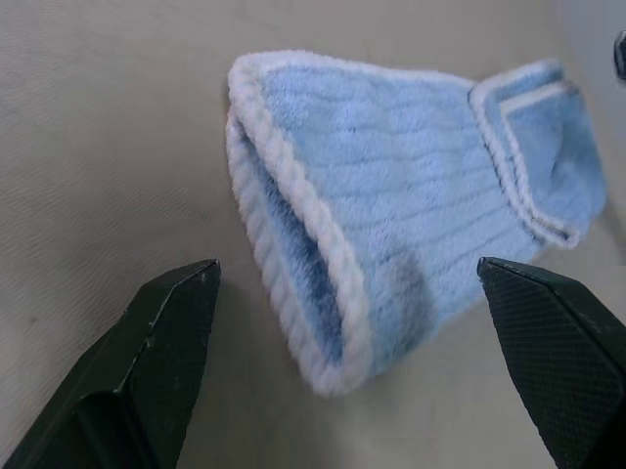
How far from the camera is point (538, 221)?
0.189 meters

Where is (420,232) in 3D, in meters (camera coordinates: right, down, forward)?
(0.036, -0.002, 0.131)

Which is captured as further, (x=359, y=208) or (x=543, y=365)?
(x=359, y=208)

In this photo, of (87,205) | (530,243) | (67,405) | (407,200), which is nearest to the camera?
(67,405)

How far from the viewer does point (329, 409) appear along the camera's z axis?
10.8cm

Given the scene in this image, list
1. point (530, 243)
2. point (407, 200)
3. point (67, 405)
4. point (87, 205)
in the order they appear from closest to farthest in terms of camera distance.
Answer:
point (67, 405) → point (87, 205) → point (407, 200) → point (530, 243)

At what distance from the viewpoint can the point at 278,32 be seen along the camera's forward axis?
143 millimetres

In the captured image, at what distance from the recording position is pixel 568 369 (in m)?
0.067

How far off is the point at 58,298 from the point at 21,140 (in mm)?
37

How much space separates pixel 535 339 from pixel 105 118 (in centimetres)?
11.2

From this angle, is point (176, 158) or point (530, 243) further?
point (530, 243)

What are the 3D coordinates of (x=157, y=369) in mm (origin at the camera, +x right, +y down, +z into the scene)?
(-26, 22, 65)

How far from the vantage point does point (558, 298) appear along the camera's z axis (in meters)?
0.071

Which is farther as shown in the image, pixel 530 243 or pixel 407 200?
pixel 530 243

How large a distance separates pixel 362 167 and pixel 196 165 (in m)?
0.050

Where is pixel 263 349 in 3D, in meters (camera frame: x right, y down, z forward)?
(-0.013, 0.030, 0.102)

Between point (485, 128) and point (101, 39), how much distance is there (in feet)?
0.545

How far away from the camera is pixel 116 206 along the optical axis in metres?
0.091

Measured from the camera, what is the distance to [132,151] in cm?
9.8

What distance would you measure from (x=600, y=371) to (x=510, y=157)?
152 mm

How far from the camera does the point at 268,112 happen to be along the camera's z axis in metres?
0.107

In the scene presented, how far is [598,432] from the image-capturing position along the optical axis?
6.0 centimetres

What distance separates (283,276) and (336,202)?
0.085ft
